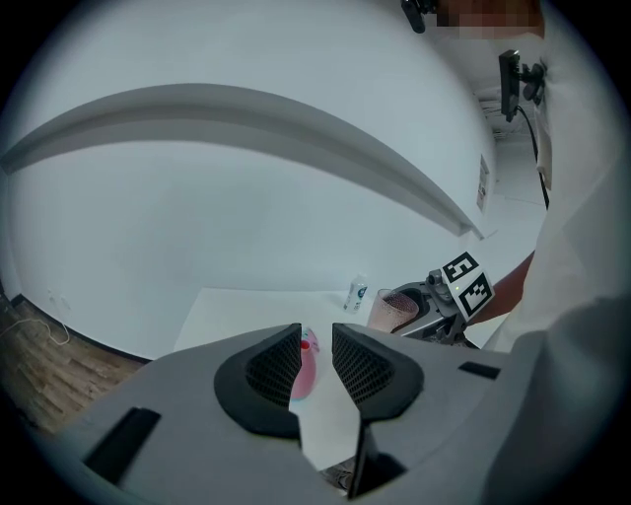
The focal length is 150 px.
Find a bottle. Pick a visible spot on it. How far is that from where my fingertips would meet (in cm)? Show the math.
Where the fingertips would meet: at (327, 321), depth ≈ 11.0 cm
Bottle: at (358, 286), depth ≈ 60.0 cm
Ahead = object depth - fingertip depth = 60.0 - 11.0 = 49.0 cm
Right of the fingertips ≈ 16.5 cm
Down from the fingertips ≈ 8.6 cm
Straight-line distance = √(ahead² + right² + down²) = √(49.0² + 16.5² + 8.6²) = 52.4 cm
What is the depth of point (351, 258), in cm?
82.3
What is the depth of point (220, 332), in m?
0.37
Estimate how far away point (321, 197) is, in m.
0.67
